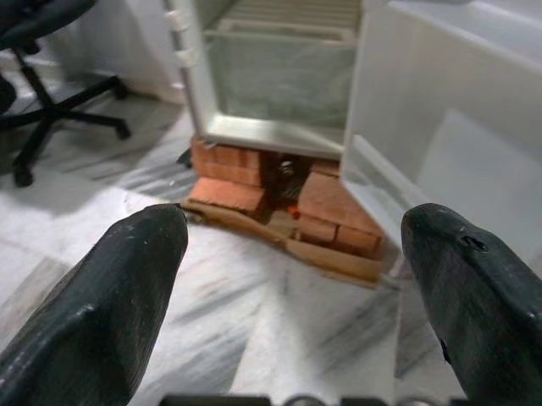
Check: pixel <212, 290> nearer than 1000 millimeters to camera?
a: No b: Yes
b: Yes
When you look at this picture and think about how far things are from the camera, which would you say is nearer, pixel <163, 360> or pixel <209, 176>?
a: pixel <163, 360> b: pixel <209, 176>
a: pixel <163, 360>
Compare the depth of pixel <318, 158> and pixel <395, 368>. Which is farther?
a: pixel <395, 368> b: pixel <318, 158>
b: pixel <318, 158>
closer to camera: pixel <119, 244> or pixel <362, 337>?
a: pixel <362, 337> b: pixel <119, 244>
b: pixel <119, 244>
